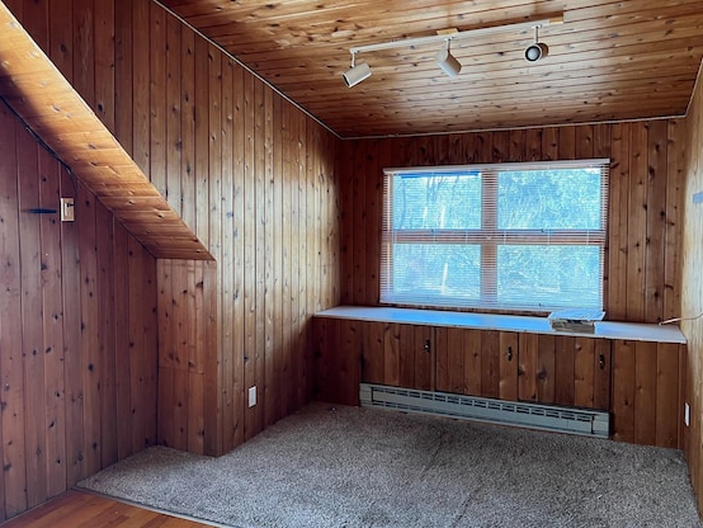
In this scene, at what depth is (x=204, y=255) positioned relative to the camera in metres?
3.21

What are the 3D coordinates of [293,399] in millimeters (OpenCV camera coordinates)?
(-443, 1035, 4159)

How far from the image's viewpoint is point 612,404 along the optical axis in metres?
3.58

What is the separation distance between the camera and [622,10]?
2.55 meters

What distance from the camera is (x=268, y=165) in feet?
12.3

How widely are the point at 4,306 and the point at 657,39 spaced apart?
353cm

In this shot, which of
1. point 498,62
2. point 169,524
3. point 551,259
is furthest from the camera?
point 551,259

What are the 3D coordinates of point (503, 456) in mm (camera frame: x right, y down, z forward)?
(931, 1180, 3346)

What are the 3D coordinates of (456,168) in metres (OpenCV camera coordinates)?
(0.86, -0.79, 4.43)

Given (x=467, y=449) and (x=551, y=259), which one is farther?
(x=551, y=259)

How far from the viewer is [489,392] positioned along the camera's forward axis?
12.9ft

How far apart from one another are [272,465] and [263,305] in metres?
1.05

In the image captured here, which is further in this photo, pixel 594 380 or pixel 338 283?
pixel 338 283

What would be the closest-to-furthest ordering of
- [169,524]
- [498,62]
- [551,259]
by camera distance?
[169,524] → [498,62] → [551,259]

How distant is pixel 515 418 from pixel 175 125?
2.96 meters

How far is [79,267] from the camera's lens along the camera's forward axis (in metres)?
2.93

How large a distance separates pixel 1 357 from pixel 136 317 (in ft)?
2.69

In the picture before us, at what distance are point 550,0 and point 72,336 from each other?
2948mm

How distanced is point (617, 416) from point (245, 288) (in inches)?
101

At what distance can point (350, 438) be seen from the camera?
143 inches

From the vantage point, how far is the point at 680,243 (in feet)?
12.5

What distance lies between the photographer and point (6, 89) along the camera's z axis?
2429 millimetres
